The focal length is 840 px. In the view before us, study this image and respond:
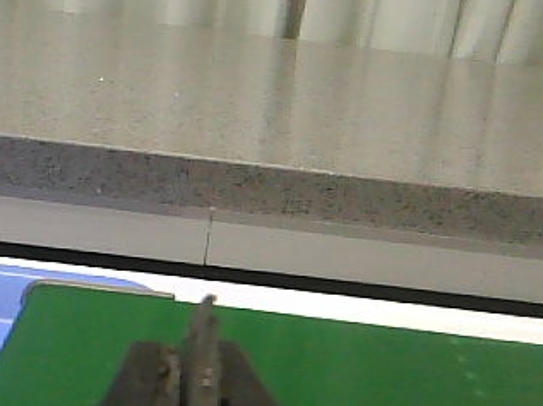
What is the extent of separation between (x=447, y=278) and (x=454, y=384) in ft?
0.818

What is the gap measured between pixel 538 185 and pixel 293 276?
0.626 ft

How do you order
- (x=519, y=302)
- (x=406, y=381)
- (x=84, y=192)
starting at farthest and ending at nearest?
(x=519, y=302) > (x=84, y=192) > (x=406, y=381)

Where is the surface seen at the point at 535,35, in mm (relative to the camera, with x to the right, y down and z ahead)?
(362, -232, 1212)

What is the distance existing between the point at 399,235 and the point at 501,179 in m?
0.087

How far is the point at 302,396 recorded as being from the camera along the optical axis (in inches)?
14.74

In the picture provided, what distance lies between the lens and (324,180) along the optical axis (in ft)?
1.994

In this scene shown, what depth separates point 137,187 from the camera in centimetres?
60.4

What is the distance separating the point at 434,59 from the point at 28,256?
67.9 cm

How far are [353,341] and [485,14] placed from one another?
0.863 metres

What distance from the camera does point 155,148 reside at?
60.2 centimetres

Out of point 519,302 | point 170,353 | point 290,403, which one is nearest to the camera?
point 170,353

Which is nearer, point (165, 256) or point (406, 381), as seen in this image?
point (406, 381)

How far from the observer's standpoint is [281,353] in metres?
0.406

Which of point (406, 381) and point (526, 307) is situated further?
point (526, 307)

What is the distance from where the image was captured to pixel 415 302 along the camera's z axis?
2.150 feet

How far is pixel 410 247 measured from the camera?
25.05 inches

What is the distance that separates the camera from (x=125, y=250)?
63.0 cm

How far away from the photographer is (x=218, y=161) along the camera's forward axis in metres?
0.598

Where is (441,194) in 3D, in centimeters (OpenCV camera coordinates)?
(12.0, -0.6, 61.6)

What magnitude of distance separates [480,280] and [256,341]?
28.9 centimetres

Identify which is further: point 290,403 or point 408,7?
point 408,7

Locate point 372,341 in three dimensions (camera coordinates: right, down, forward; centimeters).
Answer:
(5.1, 7.0, 43.2)
